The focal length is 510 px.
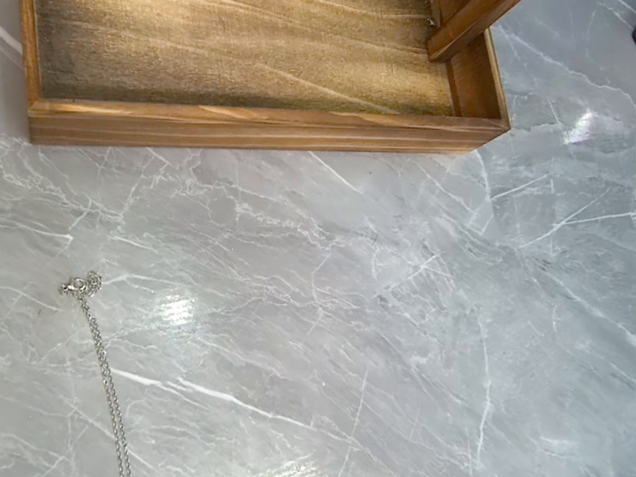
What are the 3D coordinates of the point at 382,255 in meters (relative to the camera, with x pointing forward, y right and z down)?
(0.344, 0.038, 0.012)

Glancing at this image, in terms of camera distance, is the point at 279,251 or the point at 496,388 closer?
the point at 279,251

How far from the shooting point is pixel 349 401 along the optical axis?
1.002 ft

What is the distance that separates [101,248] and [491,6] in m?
0.28

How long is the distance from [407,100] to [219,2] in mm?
144

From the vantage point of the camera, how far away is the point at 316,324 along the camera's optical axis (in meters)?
0.31

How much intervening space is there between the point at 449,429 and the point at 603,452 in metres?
0.14

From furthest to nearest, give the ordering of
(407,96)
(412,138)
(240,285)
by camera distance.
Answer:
(407,96) > (412,138) > (240,285)

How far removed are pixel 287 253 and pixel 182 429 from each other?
0.12 m

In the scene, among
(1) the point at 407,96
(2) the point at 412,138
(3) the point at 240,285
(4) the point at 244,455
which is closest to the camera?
(4) the point at 244,455

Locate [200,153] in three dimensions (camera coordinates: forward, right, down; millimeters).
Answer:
(298, -71, -46)

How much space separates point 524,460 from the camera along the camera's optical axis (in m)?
0.36

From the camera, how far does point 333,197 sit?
0.34 meters

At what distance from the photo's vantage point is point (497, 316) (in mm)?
378

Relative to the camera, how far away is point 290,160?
0.33m

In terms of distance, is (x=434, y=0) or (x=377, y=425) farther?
(x=434, y=0)

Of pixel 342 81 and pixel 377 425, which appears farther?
pixel 342 81

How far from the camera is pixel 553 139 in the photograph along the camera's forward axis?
1.483ft

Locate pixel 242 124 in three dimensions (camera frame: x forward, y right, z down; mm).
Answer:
(287, -44, -58)

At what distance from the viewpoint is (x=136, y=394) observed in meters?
0.24

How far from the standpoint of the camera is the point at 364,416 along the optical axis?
307 millimetres

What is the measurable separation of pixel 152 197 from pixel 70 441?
0.13 m

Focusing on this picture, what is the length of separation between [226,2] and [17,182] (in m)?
0.17
